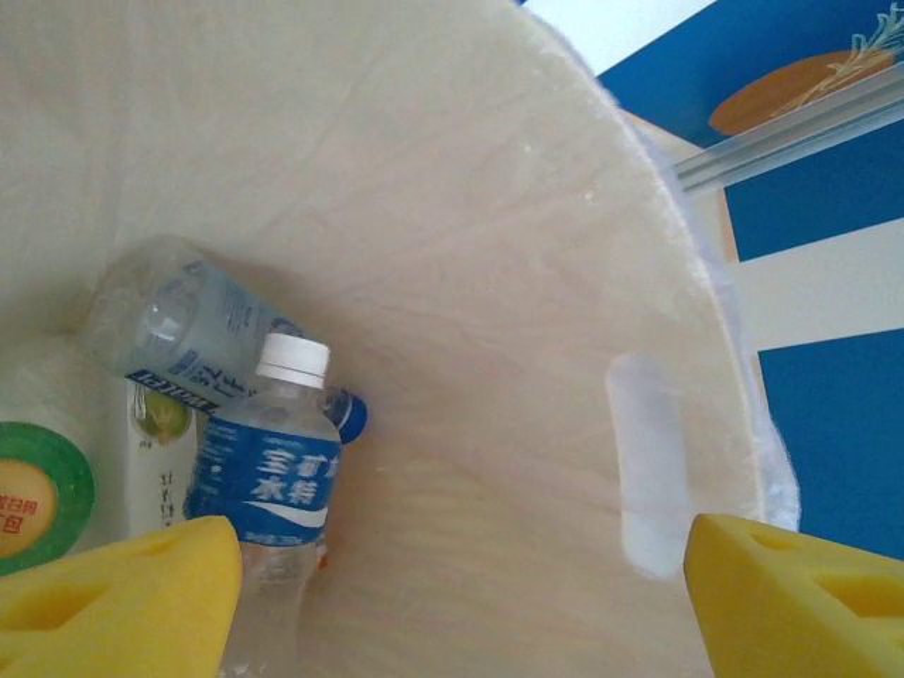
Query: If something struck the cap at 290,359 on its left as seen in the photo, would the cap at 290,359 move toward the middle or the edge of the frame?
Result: the middle
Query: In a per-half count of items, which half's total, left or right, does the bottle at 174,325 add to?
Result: left
